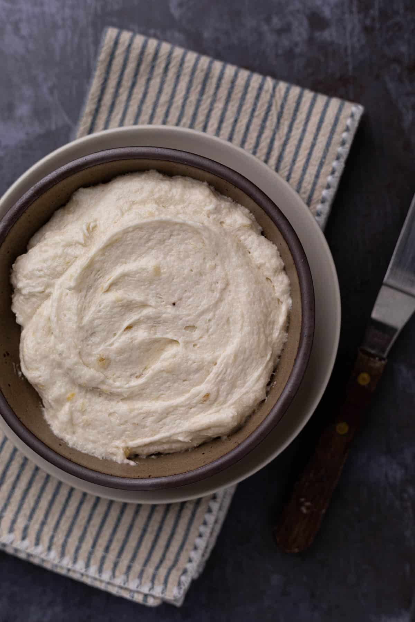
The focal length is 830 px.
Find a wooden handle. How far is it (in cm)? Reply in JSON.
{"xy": [328, 460], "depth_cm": 44.1}
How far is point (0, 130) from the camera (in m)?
0.449
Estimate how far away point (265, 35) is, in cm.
44.7
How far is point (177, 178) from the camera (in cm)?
37.8
